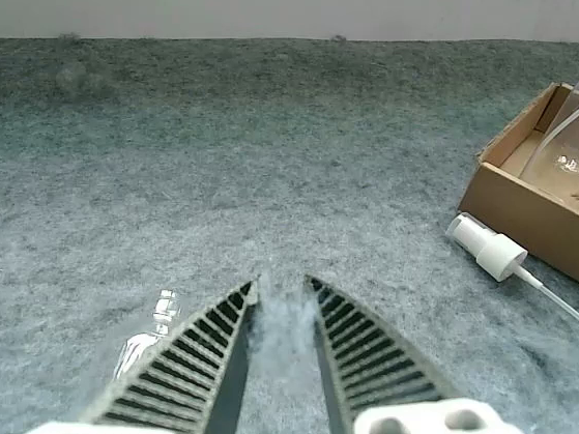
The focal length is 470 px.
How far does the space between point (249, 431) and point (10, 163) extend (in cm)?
23.1

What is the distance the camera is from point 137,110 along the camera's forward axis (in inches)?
14.55

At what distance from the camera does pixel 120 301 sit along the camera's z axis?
23.8 centimetres

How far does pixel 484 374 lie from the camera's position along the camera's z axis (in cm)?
23.8

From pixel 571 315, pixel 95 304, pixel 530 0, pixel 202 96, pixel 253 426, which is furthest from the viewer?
pixel 530 0

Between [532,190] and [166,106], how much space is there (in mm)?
273

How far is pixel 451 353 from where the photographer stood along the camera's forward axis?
0.244 m

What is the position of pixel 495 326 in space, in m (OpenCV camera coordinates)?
(0.115, 0.061, 0.262)

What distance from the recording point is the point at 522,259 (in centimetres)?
27.5

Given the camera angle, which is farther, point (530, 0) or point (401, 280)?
point (530, 0)

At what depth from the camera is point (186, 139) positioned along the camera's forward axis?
351mm

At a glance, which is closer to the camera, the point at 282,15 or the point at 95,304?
the point at 95,304

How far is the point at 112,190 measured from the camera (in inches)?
11.78

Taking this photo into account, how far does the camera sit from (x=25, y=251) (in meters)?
0.254

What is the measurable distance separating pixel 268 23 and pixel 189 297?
0.317 meters

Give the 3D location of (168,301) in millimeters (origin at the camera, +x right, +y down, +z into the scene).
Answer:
(-63, 44, 242)

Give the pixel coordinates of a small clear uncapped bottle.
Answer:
(141,345)

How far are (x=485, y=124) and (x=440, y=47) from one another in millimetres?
164
